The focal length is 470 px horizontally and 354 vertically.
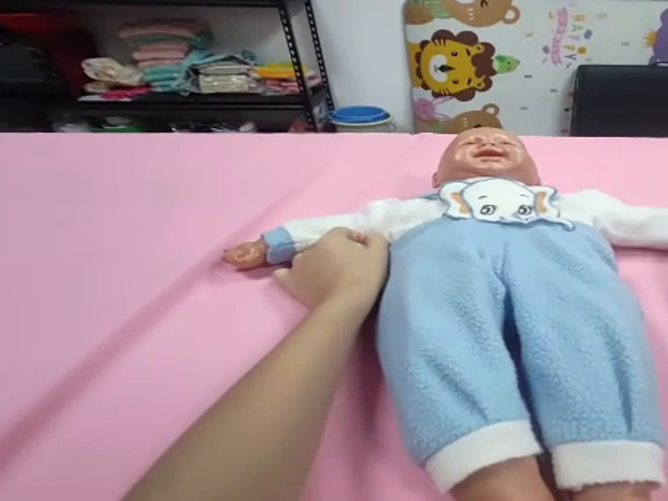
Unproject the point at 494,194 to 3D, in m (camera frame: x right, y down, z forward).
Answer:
(0.137, -0.065, 0.395)

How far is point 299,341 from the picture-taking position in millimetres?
306

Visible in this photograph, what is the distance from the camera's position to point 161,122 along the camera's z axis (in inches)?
101.66

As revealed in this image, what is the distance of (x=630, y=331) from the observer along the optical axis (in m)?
0.239

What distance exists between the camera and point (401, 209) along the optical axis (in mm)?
451

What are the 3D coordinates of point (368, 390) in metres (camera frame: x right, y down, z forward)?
(0.025, 0.119, 0.326)

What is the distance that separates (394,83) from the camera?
2160 millimetres

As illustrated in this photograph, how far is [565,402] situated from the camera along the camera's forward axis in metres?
0.231

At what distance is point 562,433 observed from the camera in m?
0.227

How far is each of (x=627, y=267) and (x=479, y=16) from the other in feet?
6.422

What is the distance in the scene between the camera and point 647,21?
1.725 meters

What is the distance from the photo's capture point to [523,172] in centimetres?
43.2

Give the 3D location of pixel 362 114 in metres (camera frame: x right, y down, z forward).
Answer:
(0.124, -0.848, 2.221)

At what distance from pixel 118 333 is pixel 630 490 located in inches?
14.39
